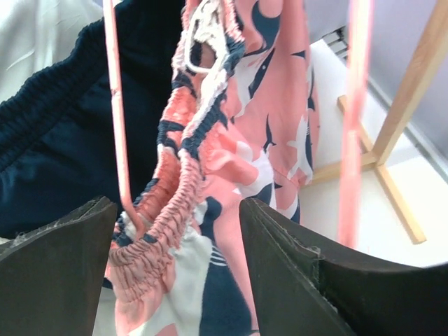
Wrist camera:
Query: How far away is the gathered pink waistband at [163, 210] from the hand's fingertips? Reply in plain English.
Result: I'd put it at 2.1 centimetres.
